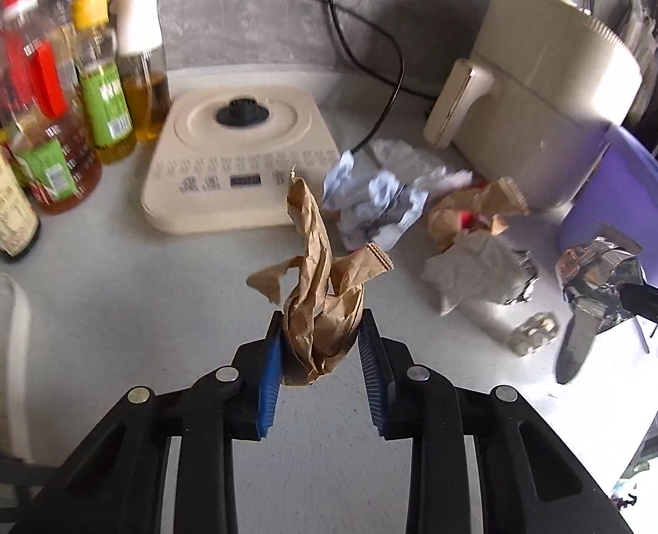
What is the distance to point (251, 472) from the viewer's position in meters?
0.132

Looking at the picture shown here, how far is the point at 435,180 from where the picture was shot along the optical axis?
0.828 feet

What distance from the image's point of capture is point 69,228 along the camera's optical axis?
0.624 feet

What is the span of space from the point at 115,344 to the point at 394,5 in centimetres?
46.2

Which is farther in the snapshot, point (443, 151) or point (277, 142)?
point (443, 151)

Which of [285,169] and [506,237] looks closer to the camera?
[285,169]

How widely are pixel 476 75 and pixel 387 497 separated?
36.1cm

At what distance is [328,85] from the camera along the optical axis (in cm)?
34.4

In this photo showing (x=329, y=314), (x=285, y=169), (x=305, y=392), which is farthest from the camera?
(x=285, y=169)

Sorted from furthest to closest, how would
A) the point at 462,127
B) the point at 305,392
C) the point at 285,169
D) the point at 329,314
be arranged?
the point at 462,127
the point at 285,169
the point at 305,392
the point at 329,314

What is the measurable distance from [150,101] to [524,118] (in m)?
0.405

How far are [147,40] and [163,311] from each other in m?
0.261

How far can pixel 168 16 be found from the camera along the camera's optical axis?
0.694 feet

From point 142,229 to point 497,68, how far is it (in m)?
0.396

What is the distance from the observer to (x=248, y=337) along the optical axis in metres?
0.178

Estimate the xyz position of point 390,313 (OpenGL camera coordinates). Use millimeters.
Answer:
(43, -33, -206)

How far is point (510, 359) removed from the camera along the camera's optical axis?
7.78 inches

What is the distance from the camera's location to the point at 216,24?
24.3cm

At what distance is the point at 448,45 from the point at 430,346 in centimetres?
41.4

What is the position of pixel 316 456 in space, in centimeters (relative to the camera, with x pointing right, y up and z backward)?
(-0.6, -10.8, -14.5)

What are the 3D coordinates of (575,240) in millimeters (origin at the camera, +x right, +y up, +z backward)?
(275, 23, -247)

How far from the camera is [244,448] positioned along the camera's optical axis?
0.140 metres

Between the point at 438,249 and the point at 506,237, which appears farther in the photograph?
the point at 506,237
